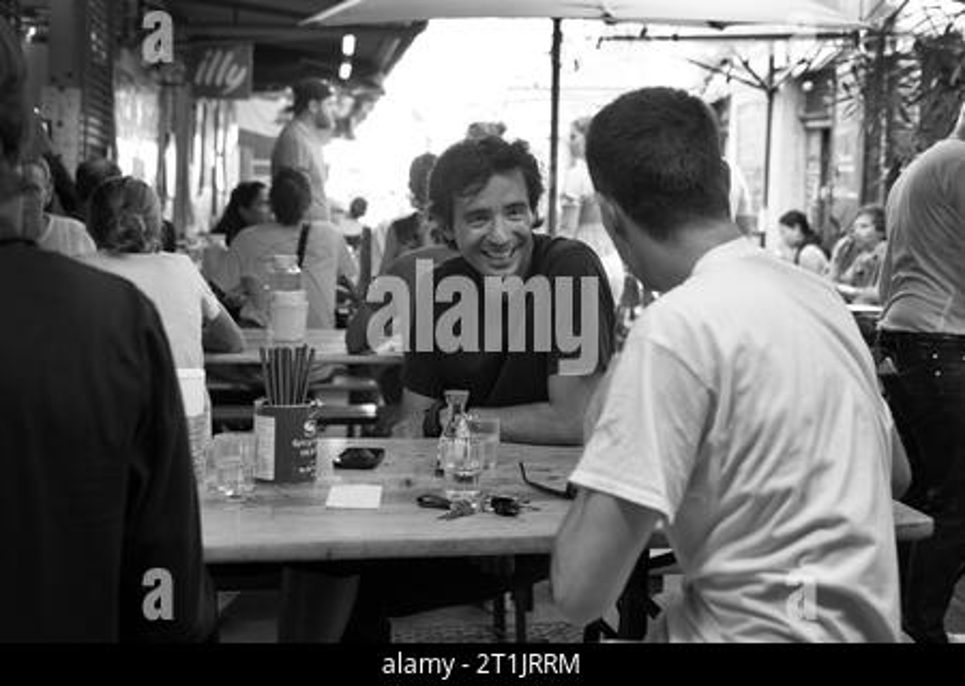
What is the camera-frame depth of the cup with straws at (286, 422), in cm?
252.1
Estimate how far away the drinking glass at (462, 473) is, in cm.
256.1
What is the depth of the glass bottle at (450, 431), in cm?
267.4
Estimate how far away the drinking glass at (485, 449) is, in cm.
267.2
